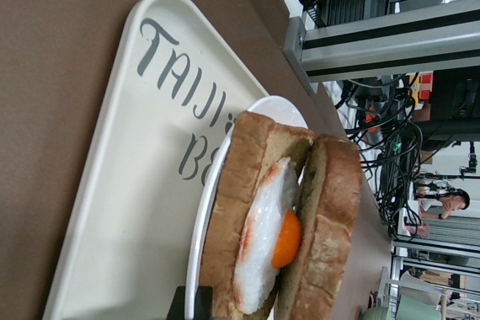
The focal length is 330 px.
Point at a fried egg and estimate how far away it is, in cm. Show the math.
Location: (274, 233)
Edges: (256, 310), (286, 157)
Apparent span = sqrt((286 - 256)^2 + (310 - 157)^2) = 156 px
Actual span: about 8.7 cm
Distance from the camera = focal length * actual span / apparent span = 330 * 8.7 / 156 = 18.4 cm
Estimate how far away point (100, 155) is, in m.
0.128
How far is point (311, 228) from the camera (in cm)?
15.7
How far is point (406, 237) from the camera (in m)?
1.268
